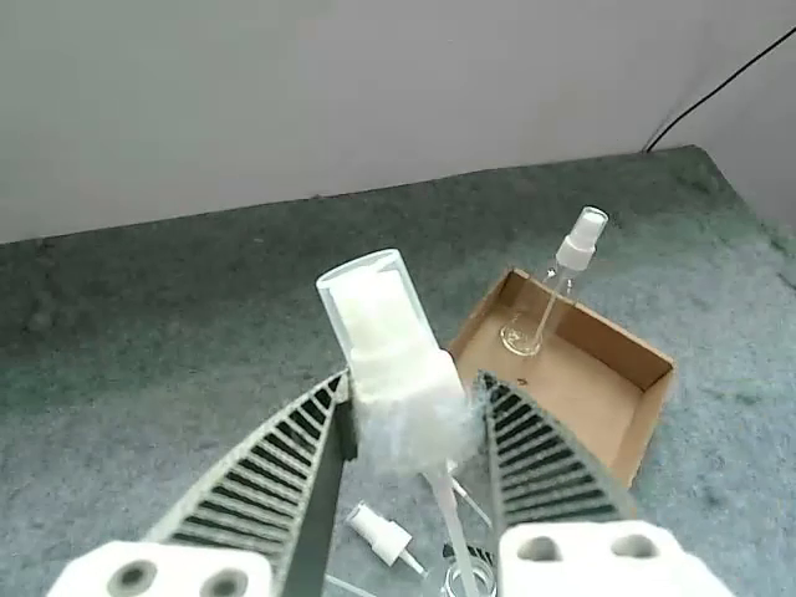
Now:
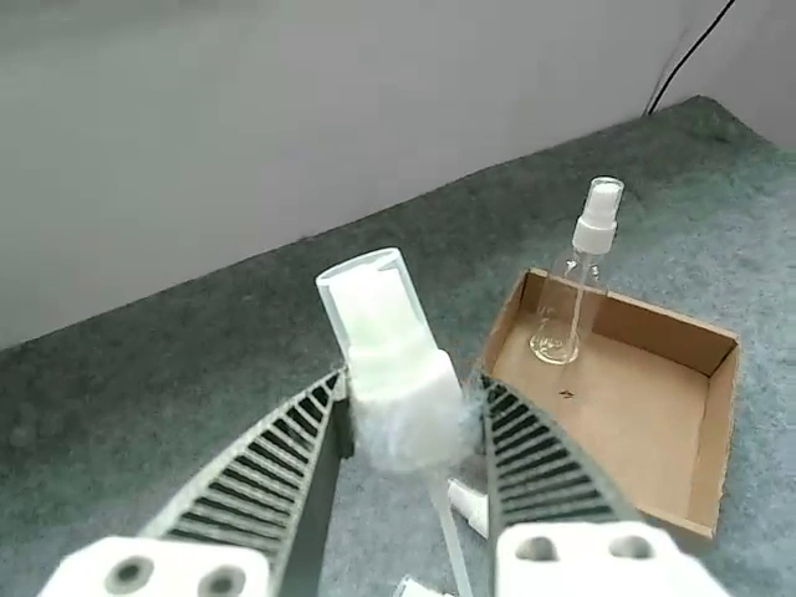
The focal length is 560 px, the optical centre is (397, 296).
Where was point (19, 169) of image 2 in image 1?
[86, 82]
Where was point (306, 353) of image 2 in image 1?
[304, 300]
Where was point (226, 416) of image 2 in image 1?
[225, 340]
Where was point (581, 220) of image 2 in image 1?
[567, 239]
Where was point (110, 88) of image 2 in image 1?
[184, 29]
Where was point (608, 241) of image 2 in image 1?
[586, 261]
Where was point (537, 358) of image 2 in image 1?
[504, 346]
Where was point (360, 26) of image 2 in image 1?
[414, 21]
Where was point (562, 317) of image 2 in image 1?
[533, 316]
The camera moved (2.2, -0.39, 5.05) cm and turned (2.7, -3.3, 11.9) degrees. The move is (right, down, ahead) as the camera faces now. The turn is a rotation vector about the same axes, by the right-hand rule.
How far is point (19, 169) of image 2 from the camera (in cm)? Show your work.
In image 1: (86, 82)
Lens distortion: small
Without the rotation = (86, 82) rotated by (-2.7, 3.3, -11.9) degrees = (98, 180)
Disparity in x = 98 - 19 = 79 px
Pixels from centre = 98 - 397 = -299 px
Depth = (focal length · move right - pixels from centre · move ahead) / disparity = (560 · 2.2 - (-299) · 5.05) / 79 = (1232 - (-1509.95)) / 79 = 2741.95 / 79 = 34.7 cm
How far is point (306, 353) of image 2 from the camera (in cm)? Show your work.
In image 1: (304, 300)
Lens distortion: small
Without the rotation = (304, 300) rotated by (-2.7, 3.3, -11.9) degrees = (342, 342)
Disparity in x = 342 - 306 = 36 px
Pixels from centre = 342 - 397 = -55 px
Depth = (focal length · move right - pixels from centre · move ahead) / disparity = (560 · 2.2 - (-55) · 5.05) / 36 = (1232 - (-277.75)) / 36 = 1509.75 / 36 = 41.9 cm
